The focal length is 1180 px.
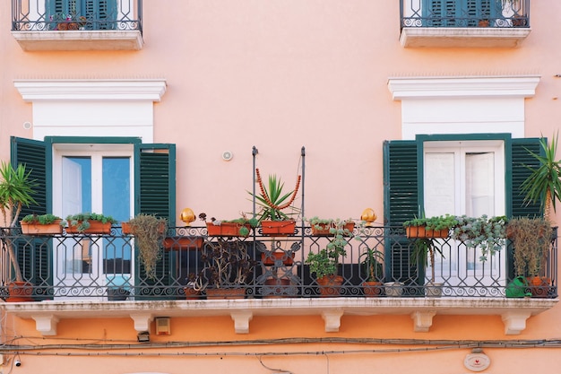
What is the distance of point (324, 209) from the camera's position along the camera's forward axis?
523 inches

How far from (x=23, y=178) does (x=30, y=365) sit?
202 cm

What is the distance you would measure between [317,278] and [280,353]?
955 mm

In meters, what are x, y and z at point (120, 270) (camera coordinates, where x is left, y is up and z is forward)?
(1.80, -0.94, 13.29)

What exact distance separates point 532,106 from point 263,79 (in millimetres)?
3076

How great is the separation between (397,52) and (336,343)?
3405 millimetres

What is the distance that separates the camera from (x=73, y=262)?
42.7 feet

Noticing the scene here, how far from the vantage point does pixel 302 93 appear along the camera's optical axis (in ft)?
44.3

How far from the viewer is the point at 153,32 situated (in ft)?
44.6

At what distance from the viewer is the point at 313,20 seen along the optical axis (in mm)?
13648

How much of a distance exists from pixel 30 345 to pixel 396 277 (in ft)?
13.2

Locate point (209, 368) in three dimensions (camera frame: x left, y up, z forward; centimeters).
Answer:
(77, -195, 1271)

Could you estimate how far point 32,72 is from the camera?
1345 cm

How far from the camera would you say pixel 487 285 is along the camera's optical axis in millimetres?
12867

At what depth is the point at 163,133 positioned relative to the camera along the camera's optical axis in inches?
527

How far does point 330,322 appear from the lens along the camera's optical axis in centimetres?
1260

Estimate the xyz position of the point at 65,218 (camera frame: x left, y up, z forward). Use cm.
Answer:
(226, -33, 1246)

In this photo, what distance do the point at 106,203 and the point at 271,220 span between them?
6.78 ft
